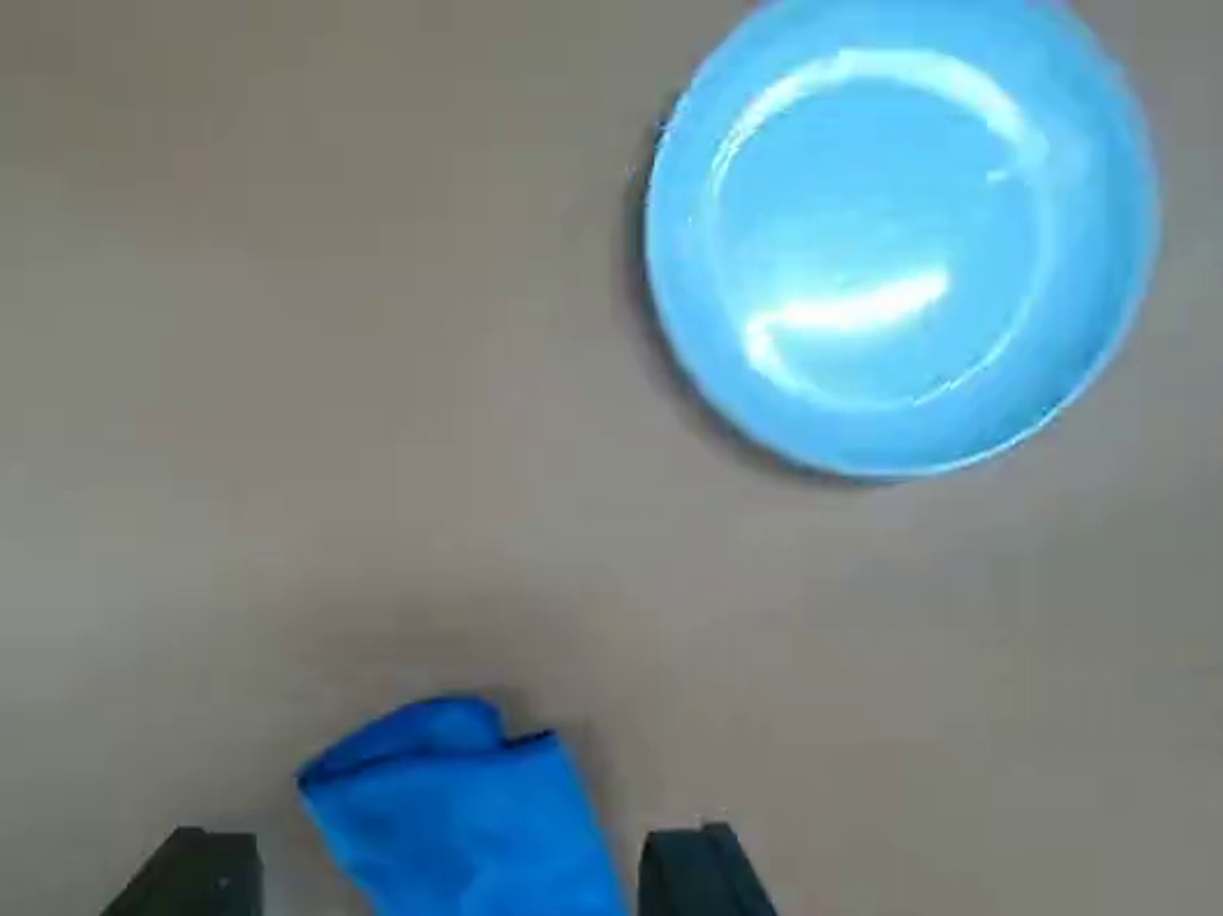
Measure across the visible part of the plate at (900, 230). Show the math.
Physical size ≈ 20.1 cm
Edges: (643, 240), (1159, 240)
Size in the image = 1159 - 643 = 516 px
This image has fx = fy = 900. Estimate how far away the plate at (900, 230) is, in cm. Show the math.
Depth = focal length · physical size / size in the image = 900 · 20.1 / 516 = 35.1 cm
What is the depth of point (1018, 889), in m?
0.39
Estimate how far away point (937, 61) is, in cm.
36.3
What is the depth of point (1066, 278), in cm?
36.5
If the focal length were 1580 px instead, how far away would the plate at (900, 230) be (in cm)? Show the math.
Depth = focal length · physical size / size in the image = 1580 · 20.1 / 516 = 61.5 cm
